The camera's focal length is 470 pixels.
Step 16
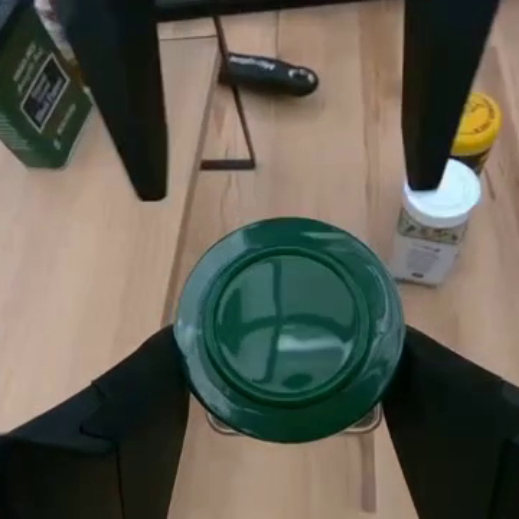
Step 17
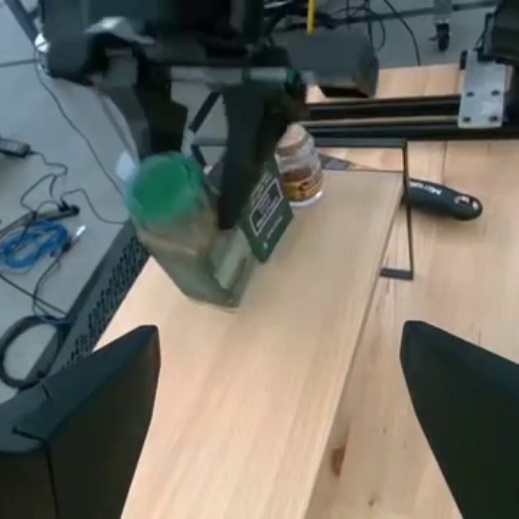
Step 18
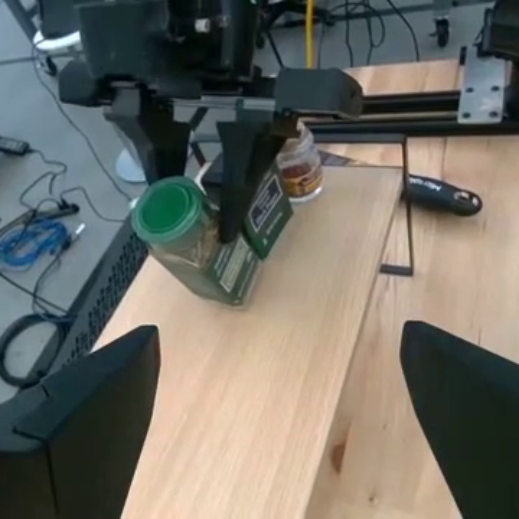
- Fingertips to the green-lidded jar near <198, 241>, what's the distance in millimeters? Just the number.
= 176
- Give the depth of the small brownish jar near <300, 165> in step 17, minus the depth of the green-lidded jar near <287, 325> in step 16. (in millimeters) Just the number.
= 292
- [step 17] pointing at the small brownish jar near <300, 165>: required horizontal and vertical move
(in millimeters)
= 34 to the right, then 2 up
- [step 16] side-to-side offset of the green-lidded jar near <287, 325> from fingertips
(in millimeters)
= 2 to the left
